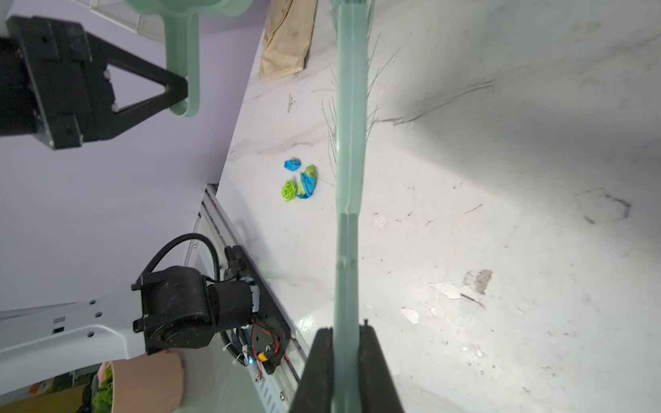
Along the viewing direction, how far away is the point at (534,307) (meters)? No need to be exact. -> ~0.18 meters.
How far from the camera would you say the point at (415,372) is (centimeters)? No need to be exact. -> ~24 centimeters.
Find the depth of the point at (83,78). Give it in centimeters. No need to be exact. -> ~16 centimeters.
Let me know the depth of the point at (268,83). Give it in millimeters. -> ~469 millimeters.
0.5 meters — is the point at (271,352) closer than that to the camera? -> Yes.
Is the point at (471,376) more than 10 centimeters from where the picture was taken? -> Yes.
